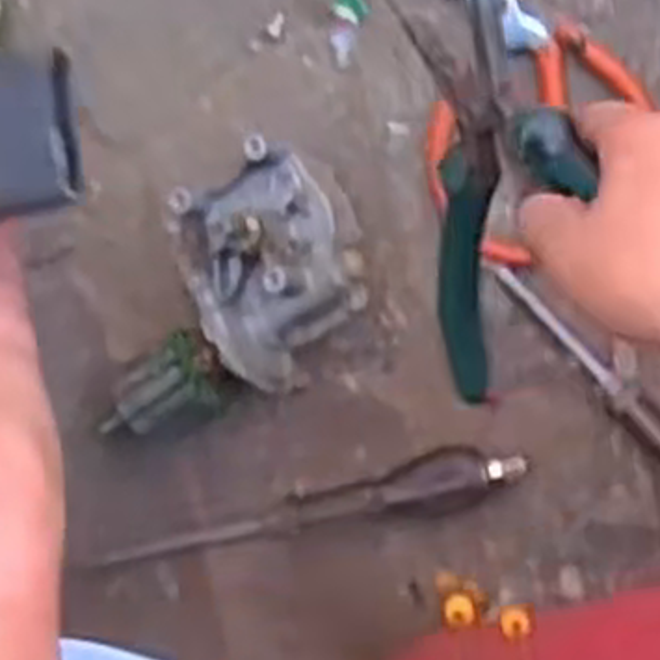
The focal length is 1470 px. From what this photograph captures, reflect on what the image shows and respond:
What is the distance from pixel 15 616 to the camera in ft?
0.963

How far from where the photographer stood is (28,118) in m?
0.304

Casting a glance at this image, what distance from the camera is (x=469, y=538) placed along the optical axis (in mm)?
722

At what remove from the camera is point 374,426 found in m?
0.715

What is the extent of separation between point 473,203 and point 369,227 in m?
0.165

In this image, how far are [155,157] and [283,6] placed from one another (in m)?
0.093

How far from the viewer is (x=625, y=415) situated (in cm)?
70.0

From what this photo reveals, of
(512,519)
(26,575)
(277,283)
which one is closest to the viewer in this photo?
(26,575)

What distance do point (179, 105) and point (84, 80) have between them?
0.147ft

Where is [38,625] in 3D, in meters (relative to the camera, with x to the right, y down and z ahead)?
(-0.056, 0.057, 0.297)

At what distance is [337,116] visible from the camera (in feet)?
2.239

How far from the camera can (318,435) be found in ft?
2.358

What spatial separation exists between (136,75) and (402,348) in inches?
7.03

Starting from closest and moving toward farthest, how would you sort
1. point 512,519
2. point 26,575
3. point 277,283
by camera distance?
1. point 26,575
2. point 277,283
3. point 512,519

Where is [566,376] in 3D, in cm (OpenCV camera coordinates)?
(11.3, 2.2, 70.3)

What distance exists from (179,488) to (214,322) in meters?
0.110

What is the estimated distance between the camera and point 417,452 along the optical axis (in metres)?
0.714

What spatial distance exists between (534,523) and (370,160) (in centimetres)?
19.4

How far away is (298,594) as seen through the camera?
73.4cm

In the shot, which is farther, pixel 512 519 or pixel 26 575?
pixel 512 519

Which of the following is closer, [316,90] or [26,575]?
[26,575]

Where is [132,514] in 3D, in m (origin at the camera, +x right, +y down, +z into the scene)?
(-0.094, 0.088, 0.732)
